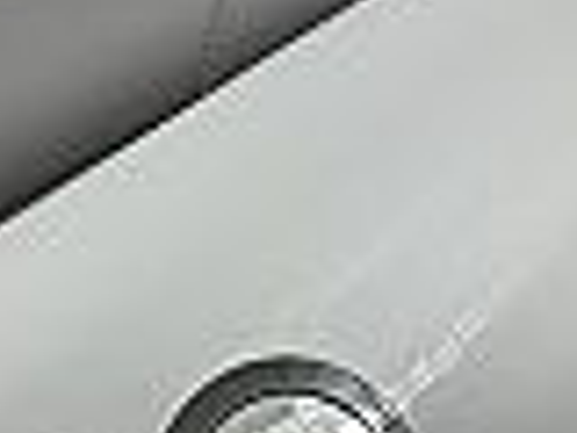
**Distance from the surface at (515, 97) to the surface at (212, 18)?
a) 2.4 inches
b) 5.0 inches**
b)

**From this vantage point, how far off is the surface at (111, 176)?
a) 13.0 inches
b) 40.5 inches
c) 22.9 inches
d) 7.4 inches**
d)

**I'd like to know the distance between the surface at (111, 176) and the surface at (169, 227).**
0.9 inches

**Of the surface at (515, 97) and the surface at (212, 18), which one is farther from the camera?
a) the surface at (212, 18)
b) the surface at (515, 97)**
b)

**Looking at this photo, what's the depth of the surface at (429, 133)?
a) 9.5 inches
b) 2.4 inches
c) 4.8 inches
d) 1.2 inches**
a)

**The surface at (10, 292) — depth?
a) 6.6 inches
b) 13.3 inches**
a)

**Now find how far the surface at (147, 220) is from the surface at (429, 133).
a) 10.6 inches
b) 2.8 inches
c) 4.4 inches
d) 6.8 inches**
c)

